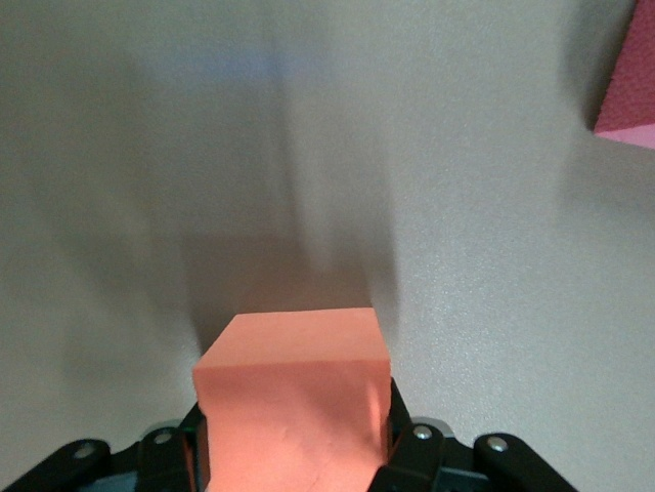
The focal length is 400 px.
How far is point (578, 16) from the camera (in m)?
0.15
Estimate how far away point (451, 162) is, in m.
0.17
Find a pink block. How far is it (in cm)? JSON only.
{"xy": [626, 120], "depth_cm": 14.1}
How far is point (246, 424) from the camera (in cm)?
12.4
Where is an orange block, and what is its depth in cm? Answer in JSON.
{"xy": [294, 384], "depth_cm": 12.2}
